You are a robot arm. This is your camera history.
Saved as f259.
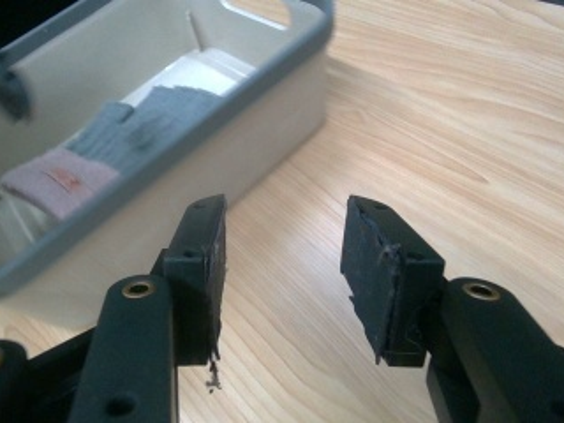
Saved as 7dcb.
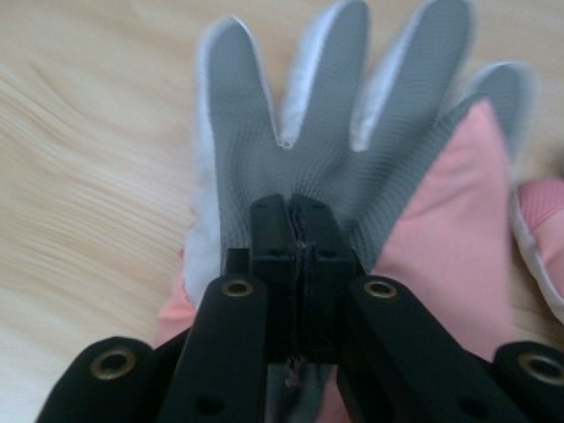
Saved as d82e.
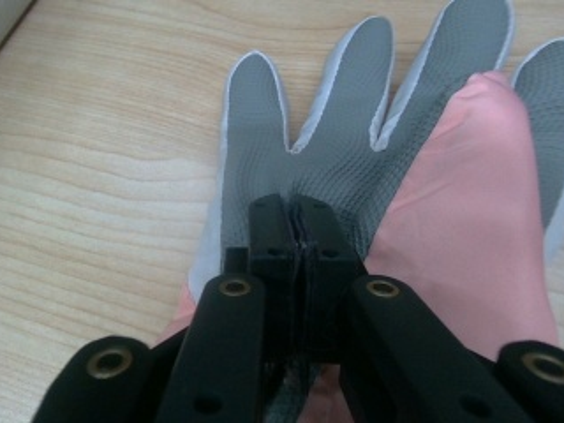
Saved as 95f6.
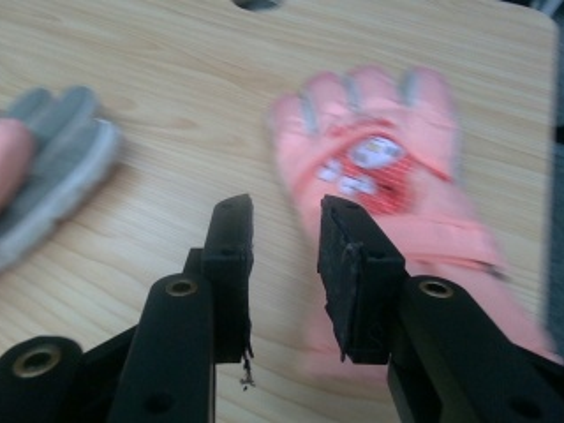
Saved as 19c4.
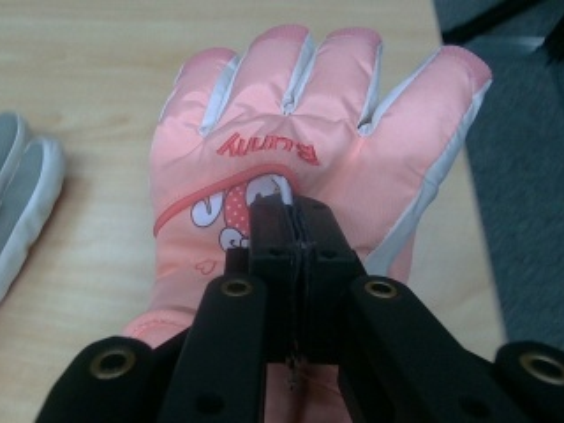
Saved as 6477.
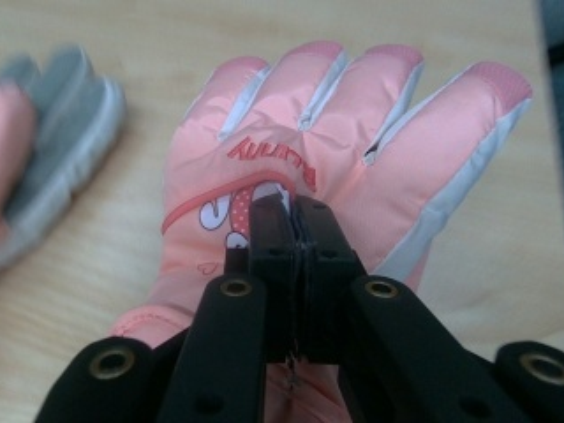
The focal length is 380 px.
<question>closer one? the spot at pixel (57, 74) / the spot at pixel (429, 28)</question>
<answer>the spot at pixel (57, 74)</answer>
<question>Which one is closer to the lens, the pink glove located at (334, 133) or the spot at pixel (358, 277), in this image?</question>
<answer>the spot at pixel (358, 277)</answer>
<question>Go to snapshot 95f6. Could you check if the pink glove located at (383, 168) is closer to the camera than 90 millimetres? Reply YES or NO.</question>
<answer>NO</answer>
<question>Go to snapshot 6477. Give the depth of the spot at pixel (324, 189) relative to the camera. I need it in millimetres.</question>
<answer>about 130 millimetres</answer>
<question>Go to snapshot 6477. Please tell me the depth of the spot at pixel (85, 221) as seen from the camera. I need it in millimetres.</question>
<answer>about 192 millimetres</answer>
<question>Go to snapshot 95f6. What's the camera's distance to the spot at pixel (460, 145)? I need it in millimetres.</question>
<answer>about 268 millimetres</answer>
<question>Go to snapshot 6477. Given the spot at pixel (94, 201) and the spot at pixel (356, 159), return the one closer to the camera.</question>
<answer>the spot at pixel (356, 159)</answer>
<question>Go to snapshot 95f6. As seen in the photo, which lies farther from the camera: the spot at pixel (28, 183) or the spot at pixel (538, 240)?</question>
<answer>the spot at pixel (538, 240)</answer>
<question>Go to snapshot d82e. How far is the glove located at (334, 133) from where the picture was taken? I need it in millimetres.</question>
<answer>about 140 millimetres</answer>
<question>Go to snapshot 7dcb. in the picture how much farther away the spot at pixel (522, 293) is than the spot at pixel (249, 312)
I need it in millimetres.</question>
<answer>about 86 millimetres</answer>
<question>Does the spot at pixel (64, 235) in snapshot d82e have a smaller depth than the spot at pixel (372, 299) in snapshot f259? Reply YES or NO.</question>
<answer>NO</answer>
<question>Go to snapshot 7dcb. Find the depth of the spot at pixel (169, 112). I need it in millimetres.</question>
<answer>about 179 millimetres</answer>
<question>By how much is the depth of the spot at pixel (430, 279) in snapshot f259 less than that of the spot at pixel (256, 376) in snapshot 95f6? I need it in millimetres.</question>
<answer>103 millimetres</answer>
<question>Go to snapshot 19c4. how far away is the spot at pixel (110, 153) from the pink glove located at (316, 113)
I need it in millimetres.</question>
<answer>about 163 millimetres</answer>
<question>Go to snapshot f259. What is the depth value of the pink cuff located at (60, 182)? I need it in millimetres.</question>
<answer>about 237 millimetres</answer>
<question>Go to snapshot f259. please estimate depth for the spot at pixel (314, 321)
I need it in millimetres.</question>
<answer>about 215 millimetres</answer>
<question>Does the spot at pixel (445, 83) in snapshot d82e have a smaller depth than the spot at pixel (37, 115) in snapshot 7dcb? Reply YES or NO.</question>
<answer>YES</answer>
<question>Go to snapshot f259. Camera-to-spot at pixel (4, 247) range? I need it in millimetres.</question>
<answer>about 252 millimetres</answer>
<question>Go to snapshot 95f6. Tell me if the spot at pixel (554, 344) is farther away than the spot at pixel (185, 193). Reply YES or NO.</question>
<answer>YES</answer>
